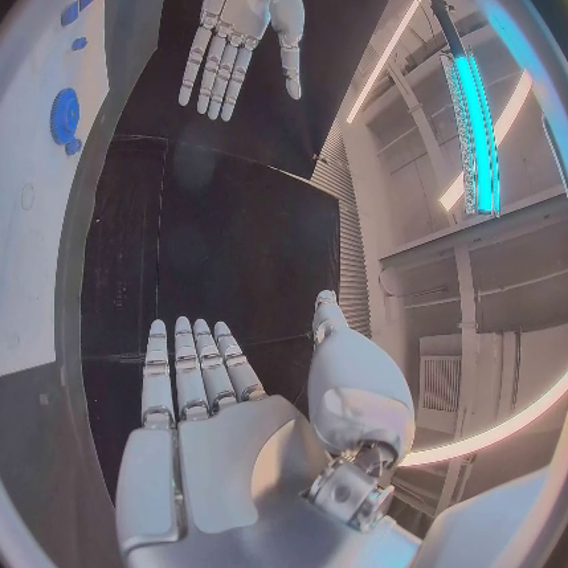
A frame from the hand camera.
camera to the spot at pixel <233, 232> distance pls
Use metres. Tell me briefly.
Approximately 0.807 m.
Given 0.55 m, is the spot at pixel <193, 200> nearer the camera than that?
No.
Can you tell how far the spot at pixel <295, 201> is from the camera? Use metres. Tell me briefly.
Its depth is about 1.040 m.
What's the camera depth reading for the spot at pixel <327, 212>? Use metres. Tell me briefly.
It's about 1.191 m away.
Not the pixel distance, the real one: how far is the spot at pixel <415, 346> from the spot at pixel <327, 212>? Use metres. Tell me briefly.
About 1.567 m apart.
